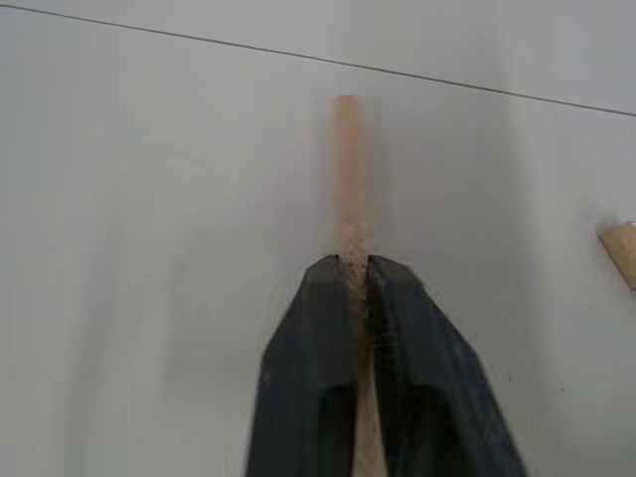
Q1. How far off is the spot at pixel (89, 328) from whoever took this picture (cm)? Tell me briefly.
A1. From where the picture was taken, the spot at pixel (89, 328) is about 9.7 cm away.

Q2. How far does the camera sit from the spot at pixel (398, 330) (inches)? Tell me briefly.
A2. The spot at pixel (398, 330) lies at roughly 2.6 in from the camera.

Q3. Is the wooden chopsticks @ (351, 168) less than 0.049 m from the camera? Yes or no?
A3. no

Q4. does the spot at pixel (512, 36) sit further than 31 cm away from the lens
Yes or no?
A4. no

